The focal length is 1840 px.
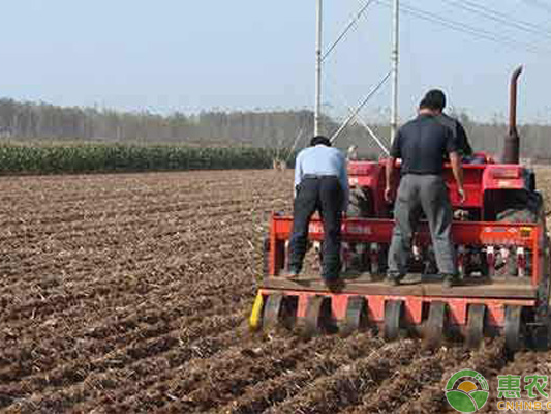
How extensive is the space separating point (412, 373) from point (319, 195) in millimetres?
2941

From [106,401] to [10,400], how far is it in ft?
2.17

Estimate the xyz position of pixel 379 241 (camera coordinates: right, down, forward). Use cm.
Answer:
(92, 31, 1619)

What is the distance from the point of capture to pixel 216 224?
33650 mm

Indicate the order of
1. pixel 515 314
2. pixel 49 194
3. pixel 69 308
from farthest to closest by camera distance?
pixel 49 194, pixel 69 308, pixel 515 314

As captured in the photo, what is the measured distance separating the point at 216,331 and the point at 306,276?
92 cm

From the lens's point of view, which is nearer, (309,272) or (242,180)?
(309,272)

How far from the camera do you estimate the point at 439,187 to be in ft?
49.1

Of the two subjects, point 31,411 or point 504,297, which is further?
point 504,297

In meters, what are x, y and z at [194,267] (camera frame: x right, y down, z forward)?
(-1.01, 0.75, 22.90)

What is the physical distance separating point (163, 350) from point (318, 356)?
4.39 feet

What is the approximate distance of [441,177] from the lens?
1506cm

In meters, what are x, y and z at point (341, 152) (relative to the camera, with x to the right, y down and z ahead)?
(0.58, -0.47, 16.02)

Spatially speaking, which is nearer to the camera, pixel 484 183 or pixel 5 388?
pixel 5 388

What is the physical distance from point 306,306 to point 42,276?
6045 millimetres

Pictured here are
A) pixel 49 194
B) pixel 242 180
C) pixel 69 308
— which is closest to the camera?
pixel 69 308

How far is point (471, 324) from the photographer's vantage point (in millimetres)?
14510

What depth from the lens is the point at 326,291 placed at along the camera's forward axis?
612 inches

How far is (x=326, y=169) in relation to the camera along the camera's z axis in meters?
15.7

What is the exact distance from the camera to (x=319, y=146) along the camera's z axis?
635 inches

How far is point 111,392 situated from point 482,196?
17.4 feet

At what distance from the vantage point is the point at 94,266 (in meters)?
22.6

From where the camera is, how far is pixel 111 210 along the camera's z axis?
37729mm
